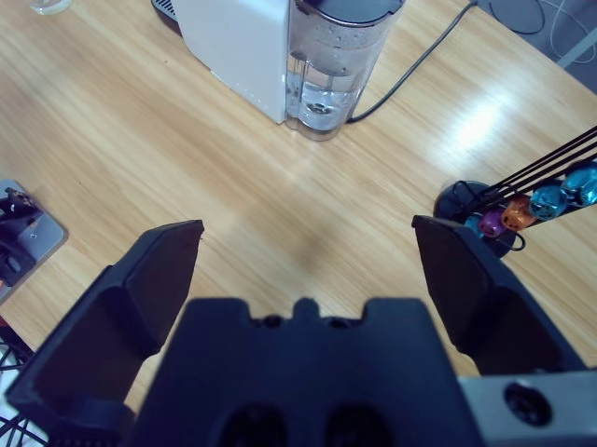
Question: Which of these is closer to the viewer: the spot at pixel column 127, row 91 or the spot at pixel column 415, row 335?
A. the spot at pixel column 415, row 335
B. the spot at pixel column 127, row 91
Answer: A.

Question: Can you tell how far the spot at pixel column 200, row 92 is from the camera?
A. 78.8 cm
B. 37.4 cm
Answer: B.

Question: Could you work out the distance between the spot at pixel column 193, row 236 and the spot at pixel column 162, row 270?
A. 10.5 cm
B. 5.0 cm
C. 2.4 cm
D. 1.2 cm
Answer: C.

